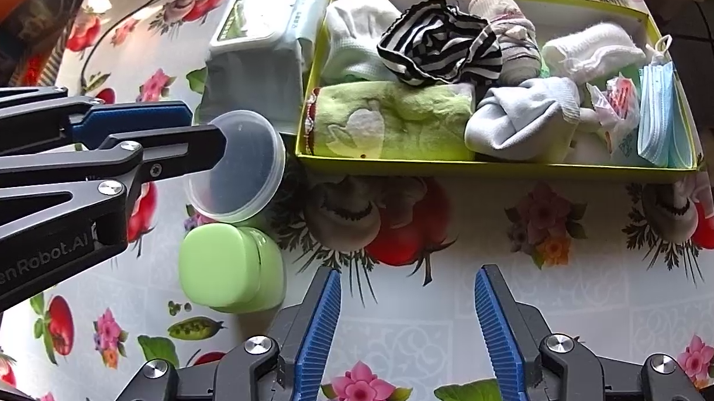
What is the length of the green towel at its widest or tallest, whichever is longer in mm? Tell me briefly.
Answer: Roughly 96 millimetres at its longest.
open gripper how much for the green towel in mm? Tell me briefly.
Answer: roughly 51 millimetres
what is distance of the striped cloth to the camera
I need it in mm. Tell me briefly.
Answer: The striped cloth sits about 229 millimetres away.
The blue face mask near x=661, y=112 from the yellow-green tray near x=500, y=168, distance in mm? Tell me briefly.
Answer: roughly 125 millimetres
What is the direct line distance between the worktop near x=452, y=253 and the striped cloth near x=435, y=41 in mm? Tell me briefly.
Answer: It's about 141 millimetres.
